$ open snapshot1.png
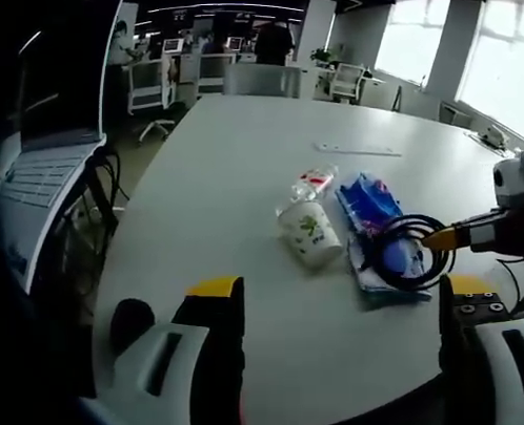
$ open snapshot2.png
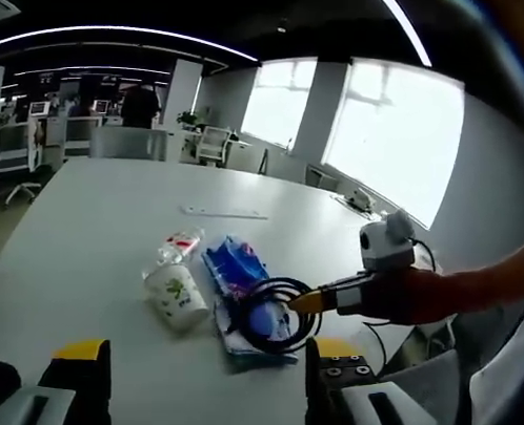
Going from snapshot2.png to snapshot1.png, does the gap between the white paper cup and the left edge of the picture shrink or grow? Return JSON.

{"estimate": "grow"}

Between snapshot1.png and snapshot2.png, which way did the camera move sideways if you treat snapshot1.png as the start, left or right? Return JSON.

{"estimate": "right"}

